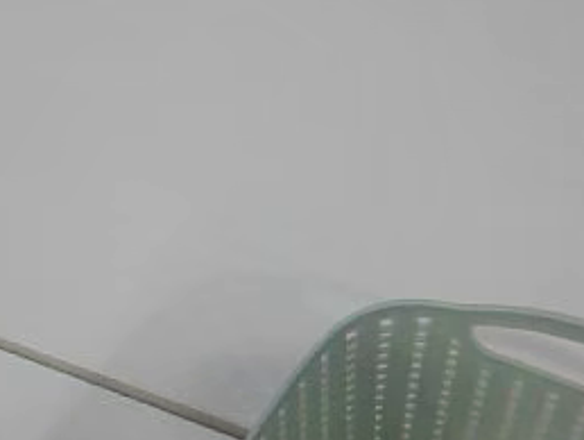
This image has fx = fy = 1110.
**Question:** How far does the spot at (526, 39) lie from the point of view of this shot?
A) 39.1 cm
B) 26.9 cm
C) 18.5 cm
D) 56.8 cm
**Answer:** D

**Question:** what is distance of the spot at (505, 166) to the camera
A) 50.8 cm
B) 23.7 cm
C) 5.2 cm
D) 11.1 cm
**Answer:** A

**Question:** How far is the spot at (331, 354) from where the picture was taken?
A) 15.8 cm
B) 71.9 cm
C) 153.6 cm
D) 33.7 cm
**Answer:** D

